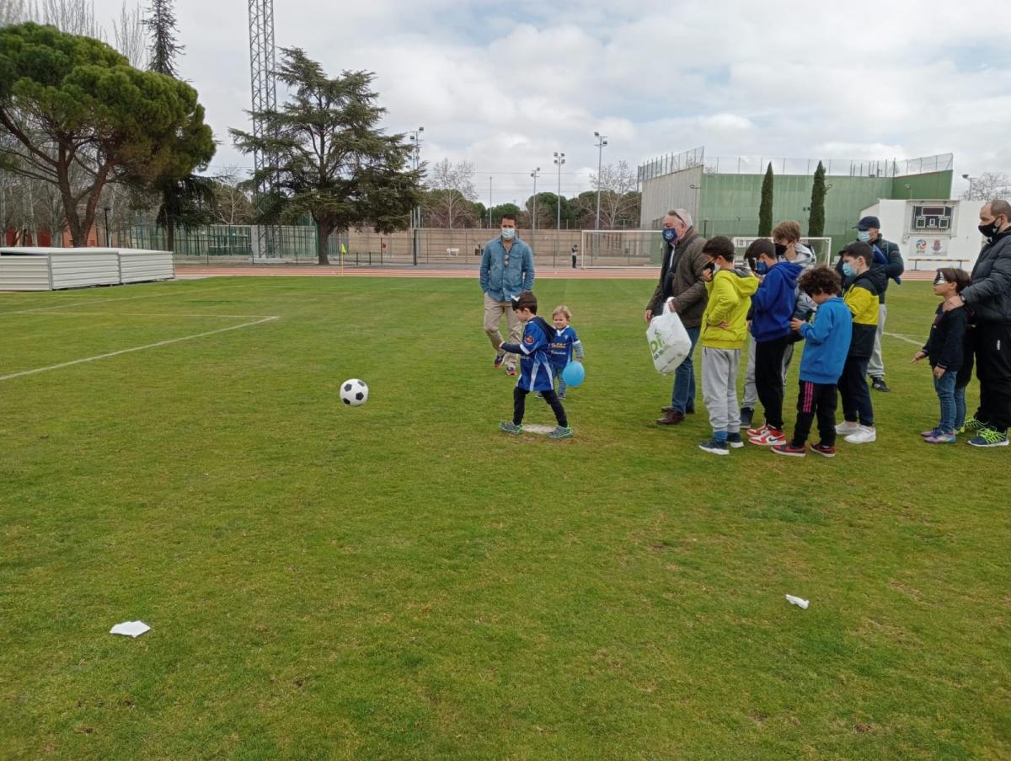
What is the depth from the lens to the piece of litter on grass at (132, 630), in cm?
324.0
